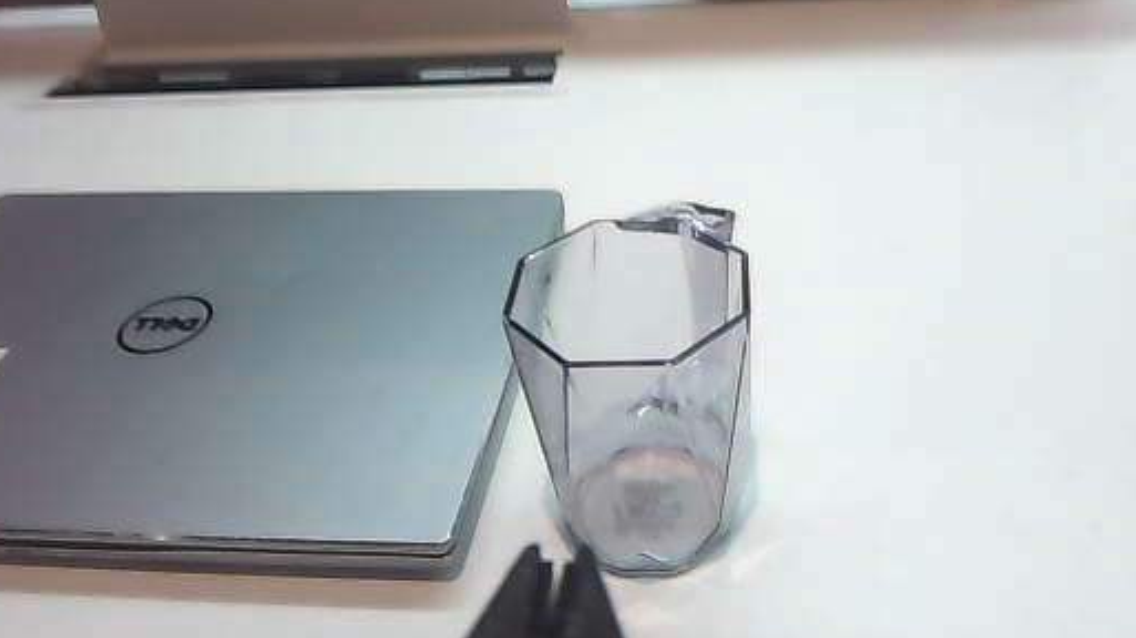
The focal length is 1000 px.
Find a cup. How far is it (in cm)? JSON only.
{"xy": [625, 311], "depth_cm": 37.3}
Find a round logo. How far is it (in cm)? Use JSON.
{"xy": [162, 326], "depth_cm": 45.2}
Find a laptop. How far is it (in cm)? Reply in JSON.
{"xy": [235, 382], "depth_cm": 41.7}
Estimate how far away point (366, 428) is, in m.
0.390
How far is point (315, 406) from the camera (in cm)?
40.3
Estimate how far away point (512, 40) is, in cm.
76.1
